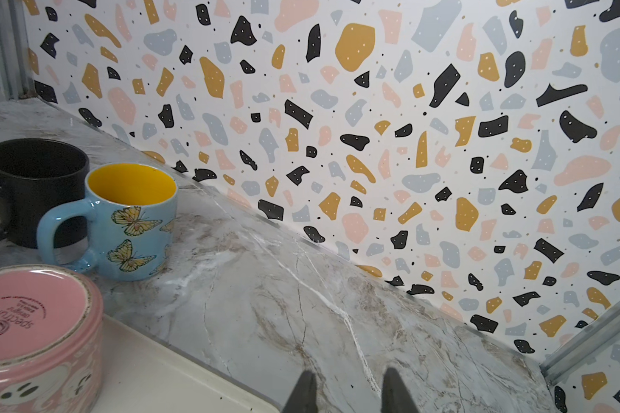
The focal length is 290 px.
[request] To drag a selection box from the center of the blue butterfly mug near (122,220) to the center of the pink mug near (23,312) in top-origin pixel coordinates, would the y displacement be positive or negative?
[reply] positive
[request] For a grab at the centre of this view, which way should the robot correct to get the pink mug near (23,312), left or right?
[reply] left
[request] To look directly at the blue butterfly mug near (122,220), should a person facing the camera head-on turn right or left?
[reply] right
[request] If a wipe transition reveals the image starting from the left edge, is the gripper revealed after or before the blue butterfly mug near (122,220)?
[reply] after
